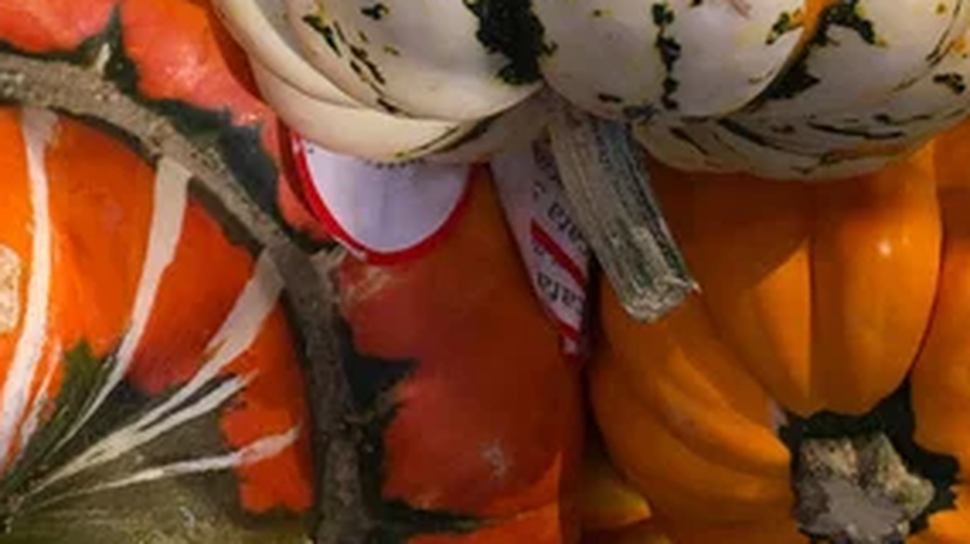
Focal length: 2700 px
Not the pixel distance, the real one: how far is the white price tag at (546, 236) from the orange gourd with green flecks at (883, 379) in mm? Number only.
Answer: 60
Estimate the real-world distance between the surface at (593, 185) and the surface at (886, 426). (Unit: mm) Number only.
Answer: 68
What distance separates the orange gourd with green flecks at (883, 379) from the camera in mm? Number only.
Answer: 426
Checking: how far is the white price tag at (546, 236) from my camera right now in mm? Number only.
Answer: 448
Under 200 mm from the camera, the surface at (593, 185)?
Answer: nope
distance from camera to the surface at (886, 426) in mm? Number only.
Answer: 431
